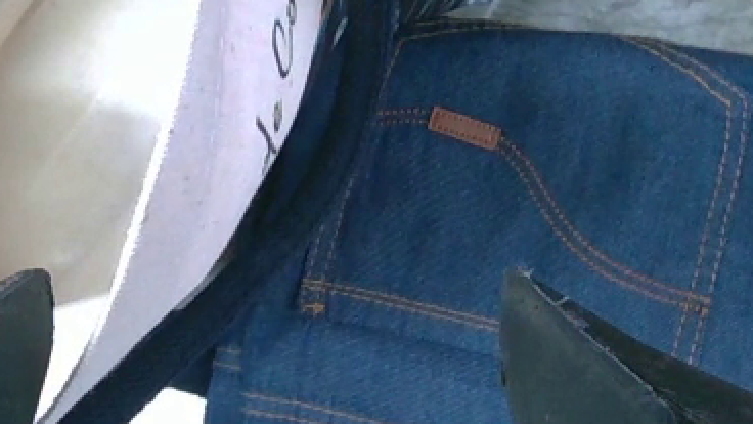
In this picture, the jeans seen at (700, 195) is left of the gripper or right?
The side of the gripper that the jeans seen at (700, 195) is on is the right.
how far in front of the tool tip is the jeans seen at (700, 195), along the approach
The approach depth from the fingertips to the jeans seen at (700, 195) is about 0.117 m.
